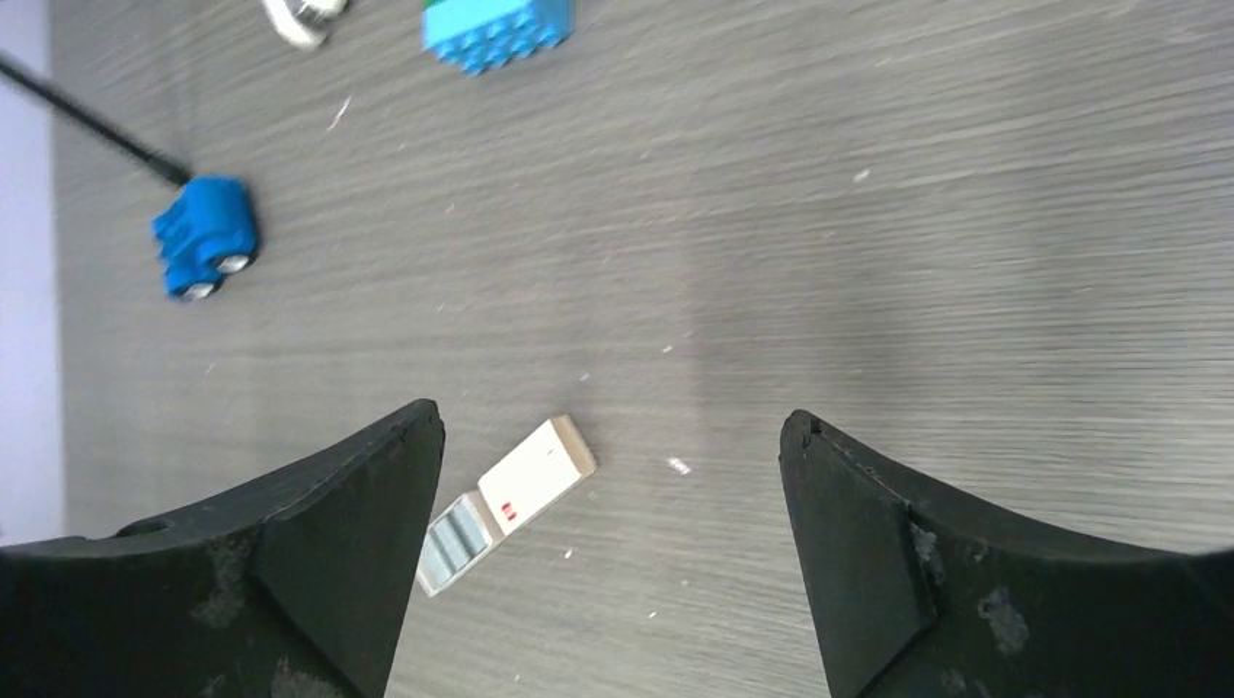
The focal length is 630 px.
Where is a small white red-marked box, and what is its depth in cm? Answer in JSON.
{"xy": [546, 466], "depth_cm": 28.7}
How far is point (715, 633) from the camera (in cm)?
26.5
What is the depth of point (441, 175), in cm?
33.8
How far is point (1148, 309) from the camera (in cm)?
19.1
